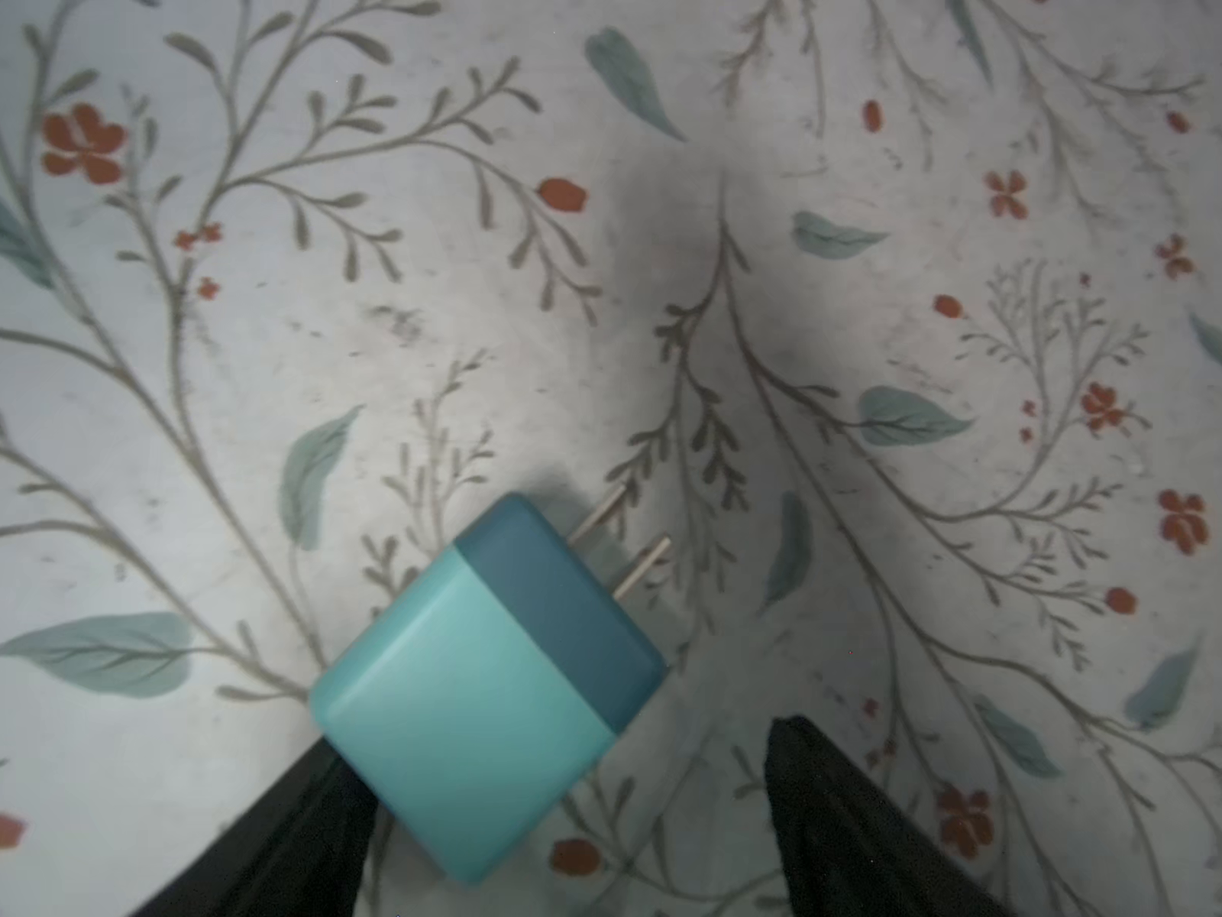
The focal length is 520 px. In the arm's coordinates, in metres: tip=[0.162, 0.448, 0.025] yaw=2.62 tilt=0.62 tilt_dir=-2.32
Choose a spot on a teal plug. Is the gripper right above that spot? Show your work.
Teal plug: pixel (489, 685)
Where the gripper would land: (589, 746)
Gap right in the picture ~ -0.018 m
Gap up in the picture ~ 0.015 m
Picture right, in the arm's axes = (cos(yaw), sin(yaw)) = (cos(2.62), sin(2.62)) = (-0.867, 0.498)
Picture up, in the arm's axes = (-sin(yaw), cos(yaw)) = (-0.498, -0.867)
Move = gap right * picture right + gap up * picture up = -0.018 * (-0.867, 0.498) + 0.015 * (-0.498, -0.867) = (0.008, -0.022) m
New position = tip + move = (0.162, 0.448) + (0.008, -0.022) = (0.170, 0.426) m
Distance to move = sqrt(0.008**2 + (-0.022)**2) = 0.023 m
Lined up (within 0.02 m)? 0.023 >= 0.02, so no
